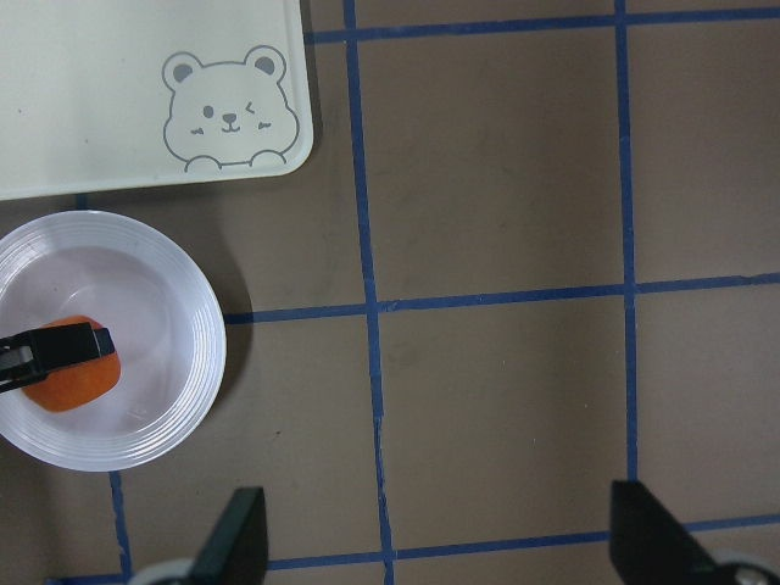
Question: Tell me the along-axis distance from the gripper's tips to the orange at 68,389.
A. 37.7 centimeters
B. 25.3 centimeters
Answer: B

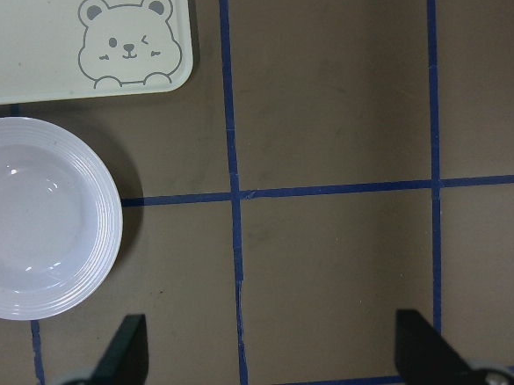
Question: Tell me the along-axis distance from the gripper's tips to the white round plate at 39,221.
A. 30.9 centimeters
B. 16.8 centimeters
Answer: A

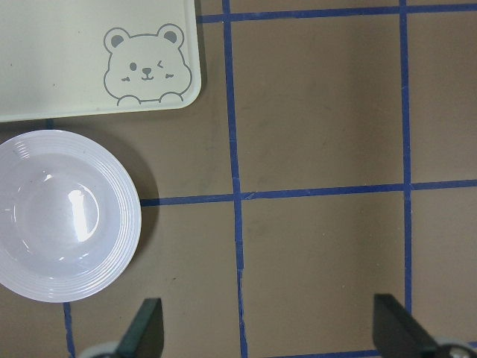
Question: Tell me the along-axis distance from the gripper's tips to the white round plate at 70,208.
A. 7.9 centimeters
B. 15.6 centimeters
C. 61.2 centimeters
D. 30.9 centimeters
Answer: D

